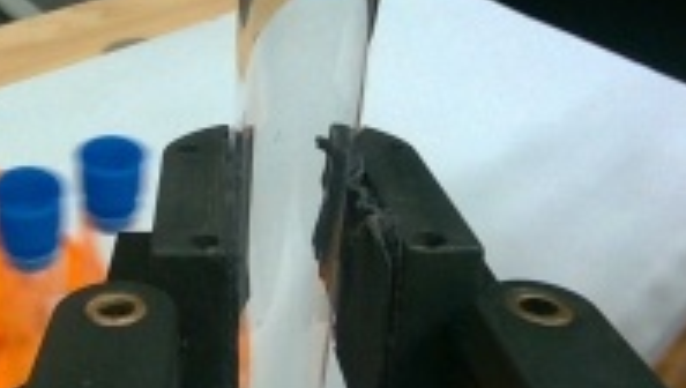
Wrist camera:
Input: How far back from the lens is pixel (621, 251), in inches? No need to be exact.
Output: 15 in.
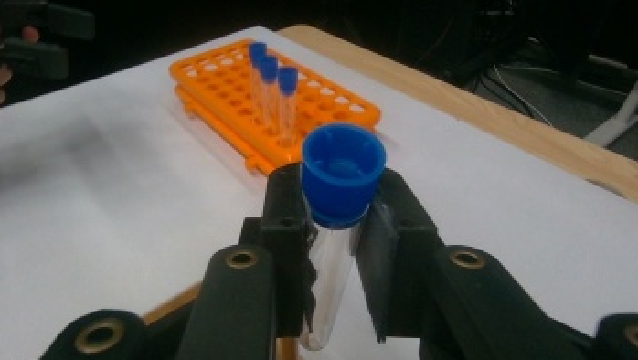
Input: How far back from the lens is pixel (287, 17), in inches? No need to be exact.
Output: 60 in.
